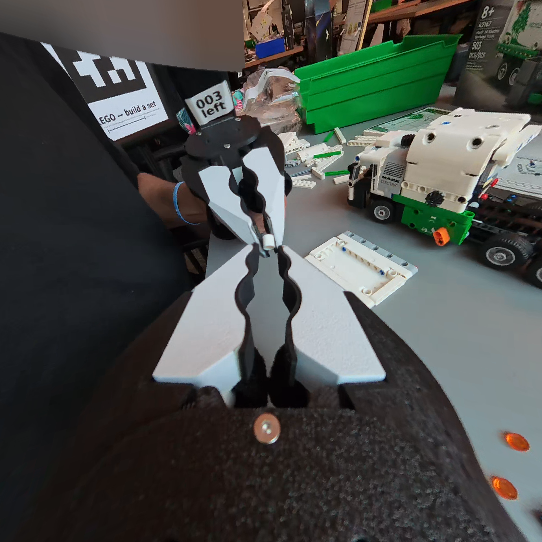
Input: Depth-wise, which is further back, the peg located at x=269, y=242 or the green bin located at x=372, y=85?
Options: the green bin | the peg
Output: the green bin
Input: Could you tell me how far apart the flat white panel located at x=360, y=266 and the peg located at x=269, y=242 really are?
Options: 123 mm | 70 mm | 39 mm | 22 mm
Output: 123 mm
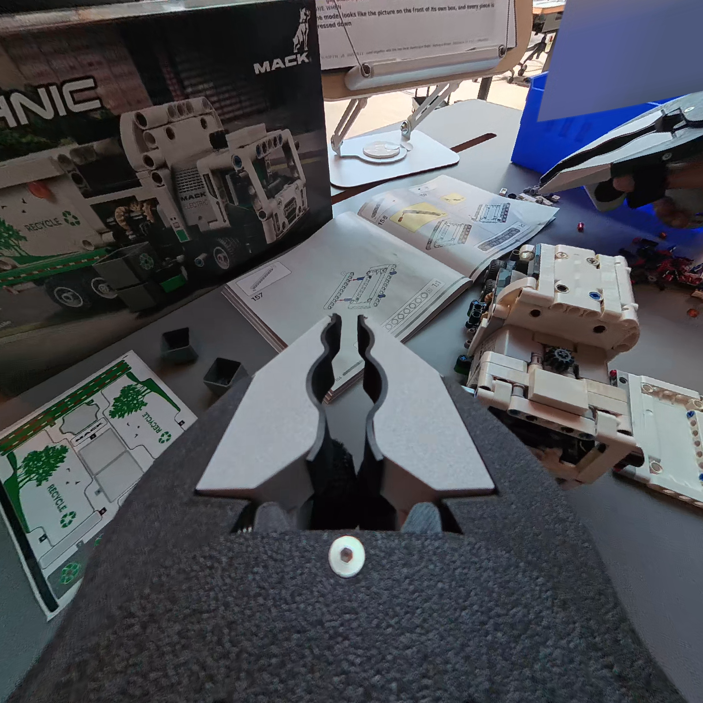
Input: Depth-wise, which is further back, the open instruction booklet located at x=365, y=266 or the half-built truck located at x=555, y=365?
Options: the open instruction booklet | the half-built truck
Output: the open instruction booklet
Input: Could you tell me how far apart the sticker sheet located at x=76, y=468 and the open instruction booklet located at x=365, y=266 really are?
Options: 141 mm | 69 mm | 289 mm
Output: 289 mm
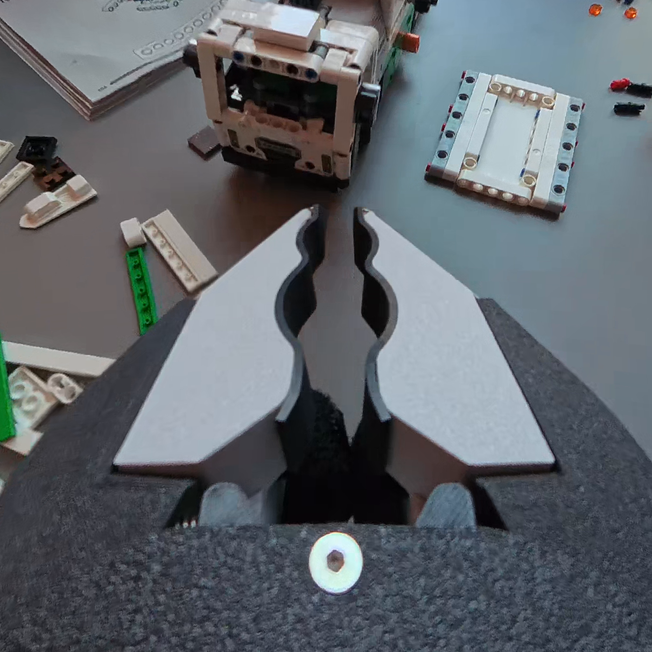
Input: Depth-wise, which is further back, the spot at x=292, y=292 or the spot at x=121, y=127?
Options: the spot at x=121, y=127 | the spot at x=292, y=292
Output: the spot at x=121, y=127
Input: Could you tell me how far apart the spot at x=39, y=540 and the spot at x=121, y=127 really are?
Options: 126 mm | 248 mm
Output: 248 mm
